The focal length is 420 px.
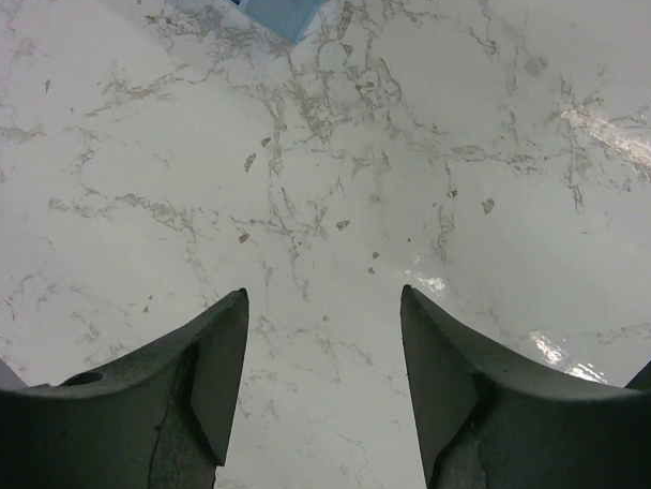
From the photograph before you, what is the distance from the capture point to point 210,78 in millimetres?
342

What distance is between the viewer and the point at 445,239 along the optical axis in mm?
297

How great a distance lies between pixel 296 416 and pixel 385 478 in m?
0.086

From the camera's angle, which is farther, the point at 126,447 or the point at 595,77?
the point at 595,77

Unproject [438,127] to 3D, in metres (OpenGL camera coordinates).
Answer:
(0.078, 0.081, -0.290)

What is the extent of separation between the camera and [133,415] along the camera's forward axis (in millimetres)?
63

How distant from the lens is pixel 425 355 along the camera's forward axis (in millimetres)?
110

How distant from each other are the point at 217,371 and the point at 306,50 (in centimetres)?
27.2

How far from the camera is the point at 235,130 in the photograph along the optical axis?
34.0cm

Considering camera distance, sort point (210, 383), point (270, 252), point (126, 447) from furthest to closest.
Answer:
1. point (270, 252)
2. point (210, 383)
3. point (126, 447)

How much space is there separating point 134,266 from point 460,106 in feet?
1.014

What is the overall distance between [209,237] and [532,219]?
0.250 metres

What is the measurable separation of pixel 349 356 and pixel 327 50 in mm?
232

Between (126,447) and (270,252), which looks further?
(270,252)

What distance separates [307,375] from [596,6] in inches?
12.70

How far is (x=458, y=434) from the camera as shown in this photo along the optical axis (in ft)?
0.271

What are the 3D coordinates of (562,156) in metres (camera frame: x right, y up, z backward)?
(0.153, 0.057, -0.268)

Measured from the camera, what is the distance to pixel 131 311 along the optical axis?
0.394 m

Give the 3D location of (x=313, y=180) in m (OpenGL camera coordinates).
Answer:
(-0.009, 0.049, -0.324)

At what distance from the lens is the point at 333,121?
0.314m

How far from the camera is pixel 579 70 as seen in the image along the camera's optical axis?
0.260m

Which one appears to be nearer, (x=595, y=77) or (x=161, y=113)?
(x=595, y=77)

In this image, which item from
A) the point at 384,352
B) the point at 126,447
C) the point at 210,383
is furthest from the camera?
the point at 384,352
